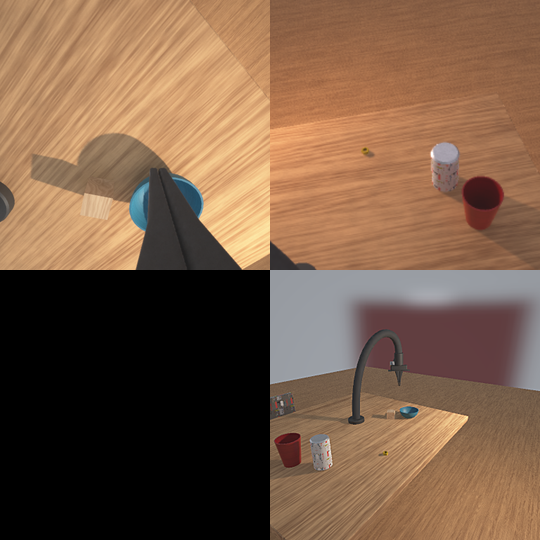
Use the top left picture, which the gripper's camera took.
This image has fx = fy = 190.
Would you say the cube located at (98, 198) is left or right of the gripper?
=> Left, judging by the image.
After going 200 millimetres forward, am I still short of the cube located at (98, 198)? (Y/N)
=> N
